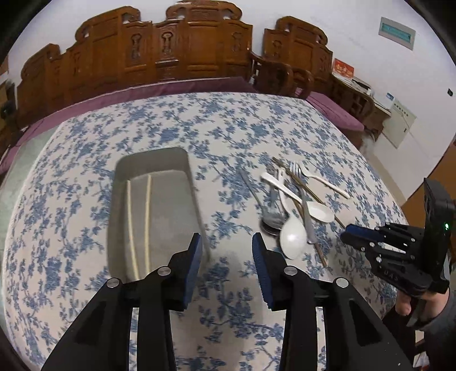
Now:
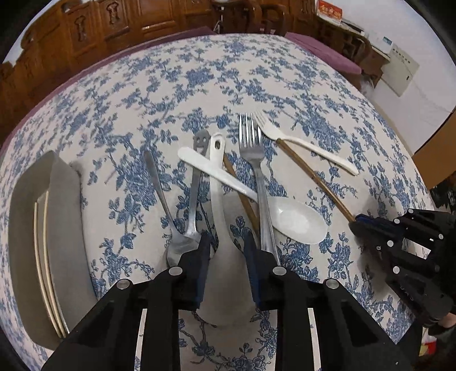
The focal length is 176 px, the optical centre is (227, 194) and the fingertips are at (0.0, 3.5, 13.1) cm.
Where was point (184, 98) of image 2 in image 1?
[255, 143]
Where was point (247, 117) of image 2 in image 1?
[292, 162]
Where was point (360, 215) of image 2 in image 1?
[349, 224]
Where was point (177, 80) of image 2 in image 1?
[246, 129]
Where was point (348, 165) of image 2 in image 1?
[344, 193]
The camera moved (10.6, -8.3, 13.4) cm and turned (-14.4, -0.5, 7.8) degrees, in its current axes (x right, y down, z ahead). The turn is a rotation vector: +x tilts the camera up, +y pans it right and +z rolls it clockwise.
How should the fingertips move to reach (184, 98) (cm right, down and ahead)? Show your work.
Match in image 1: (255, 143)
Lens distortion: too large to triangulate
Depth by eye ≈ 21.7 cm
Right of the camera ≈ -6.1 cm
Down from the camera ≈ -13.5 cm
Offset = (right, down, depth) - fingertips = (-6.1, -13.5, 21.7) - (0.0, 3.5, 13.1) = (-6.1, -17.0, 8.6) cm
Is that point where the fingertips would close? no
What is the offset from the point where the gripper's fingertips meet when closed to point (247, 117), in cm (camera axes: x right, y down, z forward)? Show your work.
Match in image 1: (292, 162)
Lens distortion: too large to triangulate
Depth by eye ≈ 20.3 cm
Right of the camera ≈ 2.4 cm
Down from the camera ≈ -9.5 cm
Offset = (right, down, depth) - fingertips = (2.4, -9.5, 20.3) - (0.0, 3.5, 13.1) = (2.4, -13.0, 7.2) cm
Is that point where the fingertips would close? no
